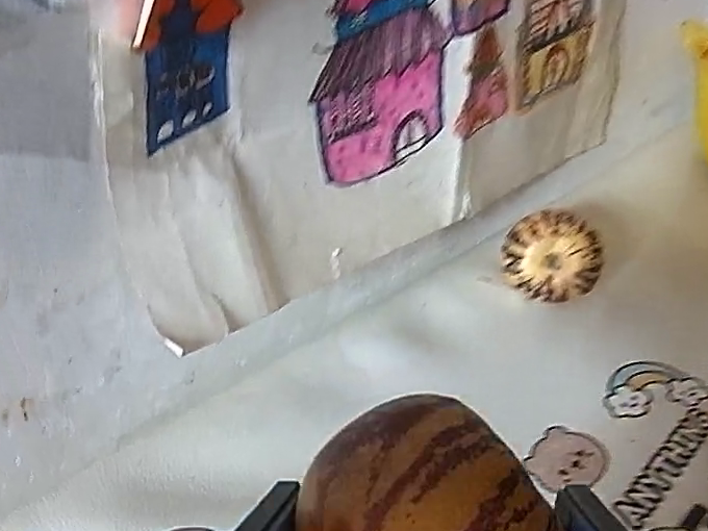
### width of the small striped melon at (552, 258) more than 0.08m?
No.

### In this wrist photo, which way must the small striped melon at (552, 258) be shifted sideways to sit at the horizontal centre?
left

